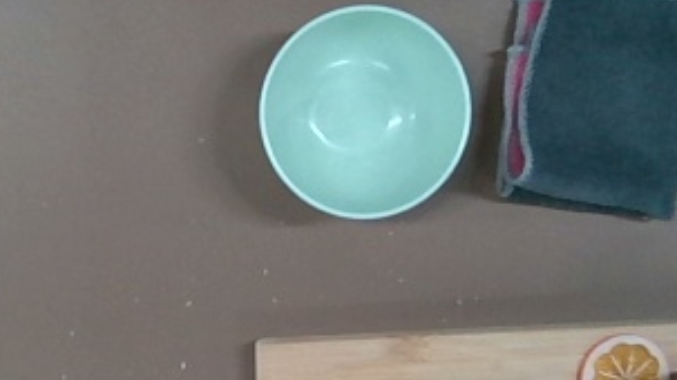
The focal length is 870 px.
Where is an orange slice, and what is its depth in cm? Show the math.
Position in the image: (624, 376)
Edge pixels: (579, 378), (669, 378)
Apparent size = 669 - 579 = 90 px
True size: about 5.7 cm
Depth = focal length * true size / apparent size = 870 * 5.7 / 90 = 55.1 cm
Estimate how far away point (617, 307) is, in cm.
56.0
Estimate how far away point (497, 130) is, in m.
0.545
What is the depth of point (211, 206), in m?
0.550
